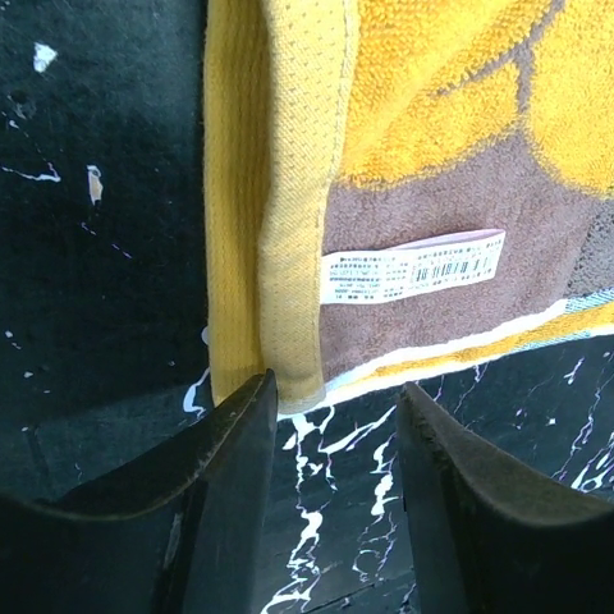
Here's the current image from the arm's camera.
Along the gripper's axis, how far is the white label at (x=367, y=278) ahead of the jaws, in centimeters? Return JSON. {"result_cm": 1.7}
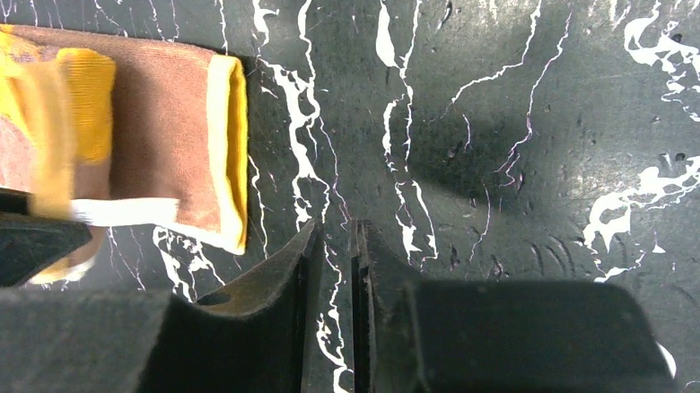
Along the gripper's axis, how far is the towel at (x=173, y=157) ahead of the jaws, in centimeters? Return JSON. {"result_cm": 9.2}
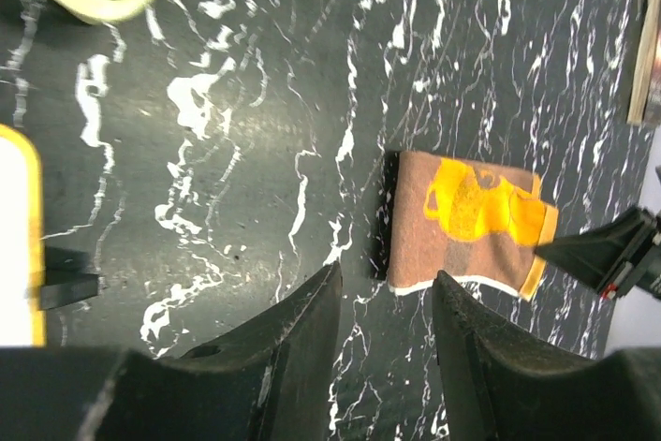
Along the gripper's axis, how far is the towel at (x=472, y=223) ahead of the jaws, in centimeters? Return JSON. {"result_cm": 20.4}
